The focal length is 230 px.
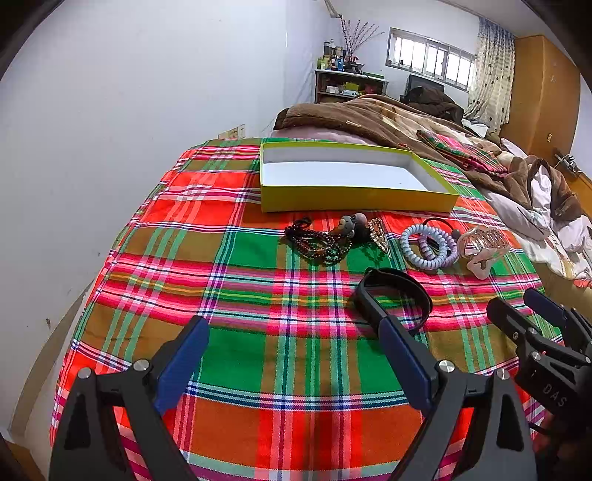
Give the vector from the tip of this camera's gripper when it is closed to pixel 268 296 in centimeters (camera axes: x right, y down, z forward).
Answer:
(-1.9, -0.1, 4.9)

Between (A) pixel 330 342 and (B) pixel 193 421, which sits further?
(A) pixel 330 342

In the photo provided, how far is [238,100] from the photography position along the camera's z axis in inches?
43.18

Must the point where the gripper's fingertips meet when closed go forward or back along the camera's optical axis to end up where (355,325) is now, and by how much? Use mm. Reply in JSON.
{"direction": "forward", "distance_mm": 31}

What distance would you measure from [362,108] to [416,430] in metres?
0.890

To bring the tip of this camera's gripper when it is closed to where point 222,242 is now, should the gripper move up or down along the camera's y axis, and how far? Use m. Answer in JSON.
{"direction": "up", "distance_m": 0.047}

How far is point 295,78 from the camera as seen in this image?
154.3 centimetres

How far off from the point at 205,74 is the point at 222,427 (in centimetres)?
126.6

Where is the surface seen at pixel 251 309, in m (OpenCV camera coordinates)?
(-0.031, 0.042, 0.168)

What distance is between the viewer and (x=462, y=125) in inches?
63.78

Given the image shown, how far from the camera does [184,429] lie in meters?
0.100

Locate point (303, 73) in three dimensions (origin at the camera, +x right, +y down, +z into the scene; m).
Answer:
(0.096, -1.668, 1.604)

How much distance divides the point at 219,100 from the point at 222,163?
3.140 ft

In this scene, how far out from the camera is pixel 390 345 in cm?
9.2

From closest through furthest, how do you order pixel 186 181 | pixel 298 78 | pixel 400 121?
1. pixel 186 181
2. pixel 400 121
3. pixel 298 78

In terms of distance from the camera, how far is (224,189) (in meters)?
0.284

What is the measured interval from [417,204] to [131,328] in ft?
1.122

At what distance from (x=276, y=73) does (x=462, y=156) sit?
1.430m

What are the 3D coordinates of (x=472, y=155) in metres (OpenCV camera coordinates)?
(0.744, -0.413, 0.655)

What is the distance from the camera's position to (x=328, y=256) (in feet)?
0.682

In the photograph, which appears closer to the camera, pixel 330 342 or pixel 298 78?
pixel 330 342

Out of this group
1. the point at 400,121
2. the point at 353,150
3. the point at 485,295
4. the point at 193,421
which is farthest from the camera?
the point at 400,121

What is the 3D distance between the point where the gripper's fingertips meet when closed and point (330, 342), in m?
0.043

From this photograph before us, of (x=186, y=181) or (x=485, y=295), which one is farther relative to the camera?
(x=186, y=181)

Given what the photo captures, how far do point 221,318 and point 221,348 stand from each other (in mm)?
24

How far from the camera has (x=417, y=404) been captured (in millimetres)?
61

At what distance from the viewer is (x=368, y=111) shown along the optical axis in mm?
666
